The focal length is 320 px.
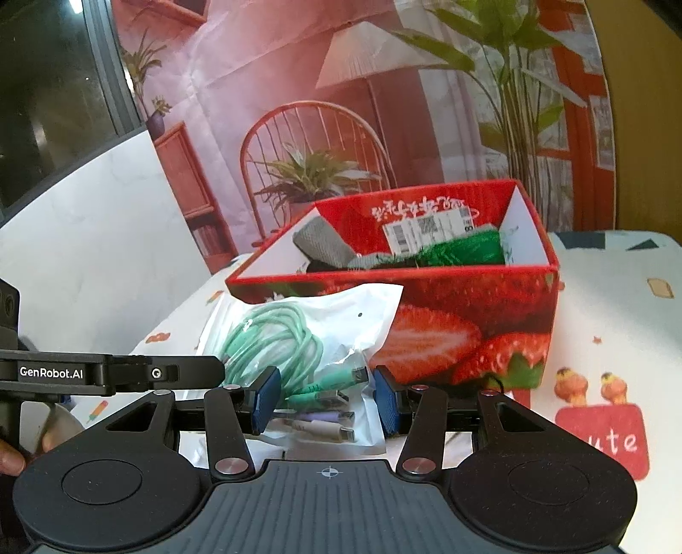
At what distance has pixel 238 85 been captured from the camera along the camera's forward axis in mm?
708

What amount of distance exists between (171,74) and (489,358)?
43.98 inches

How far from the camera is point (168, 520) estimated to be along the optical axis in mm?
37

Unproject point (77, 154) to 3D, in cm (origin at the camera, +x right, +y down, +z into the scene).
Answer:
(-118.6, -67.3, 103.3)

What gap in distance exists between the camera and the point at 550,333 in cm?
22.3

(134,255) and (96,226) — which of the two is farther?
(134,255)

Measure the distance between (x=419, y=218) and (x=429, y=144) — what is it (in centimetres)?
29.6

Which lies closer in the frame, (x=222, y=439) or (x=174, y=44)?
(x=222, y=439)

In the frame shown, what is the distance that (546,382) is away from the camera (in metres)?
0.261

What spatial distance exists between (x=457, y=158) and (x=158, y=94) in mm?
963

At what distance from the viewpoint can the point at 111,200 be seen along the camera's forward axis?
1084mm

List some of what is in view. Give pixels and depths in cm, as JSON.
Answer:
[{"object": "printed backdrop", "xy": [298, 106], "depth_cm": 69.6}, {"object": "red strawberry box", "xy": [469, 307], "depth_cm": 23.7}]

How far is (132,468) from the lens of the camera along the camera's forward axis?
0.158 ft

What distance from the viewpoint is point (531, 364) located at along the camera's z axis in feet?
0.804

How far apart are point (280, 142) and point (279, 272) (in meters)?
0.528

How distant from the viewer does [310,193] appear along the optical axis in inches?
33.20

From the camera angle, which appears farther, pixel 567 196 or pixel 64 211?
pixel 64 211

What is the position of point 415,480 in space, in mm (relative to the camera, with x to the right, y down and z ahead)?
(17, 36, 53)
